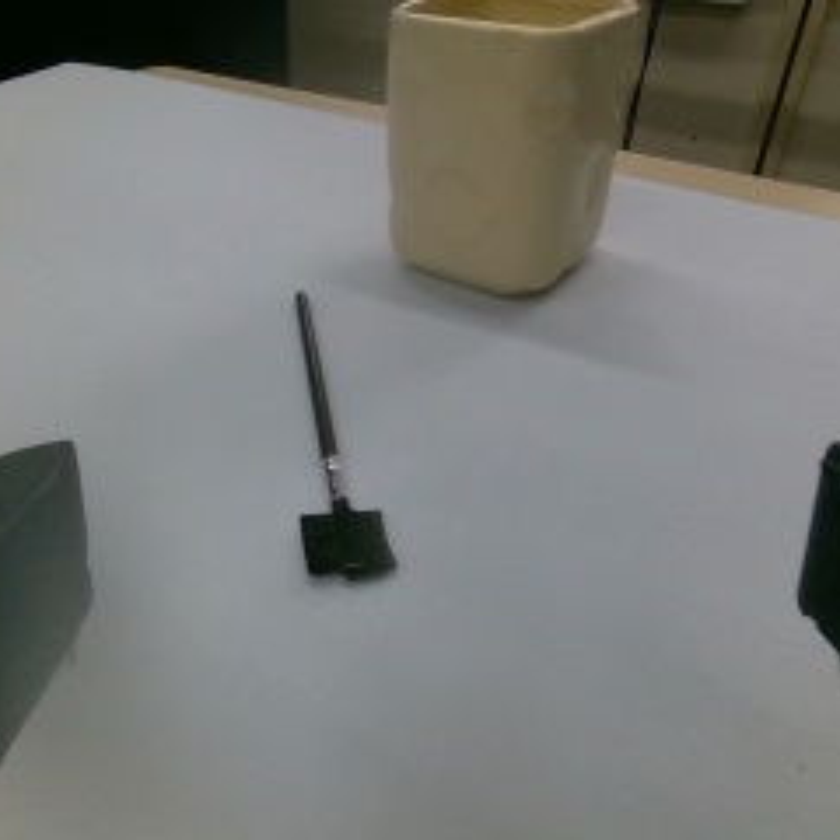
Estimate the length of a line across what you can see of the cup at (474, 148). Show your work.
True size ≈ 9.6 cm
Edge pixels: (390, 148), (617, 148)
Size in the image = 617 − 390 = 227 px
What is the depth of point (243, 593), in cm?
20.9
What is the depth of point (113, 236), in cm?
39.3
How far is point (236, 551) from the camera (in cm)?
22.1
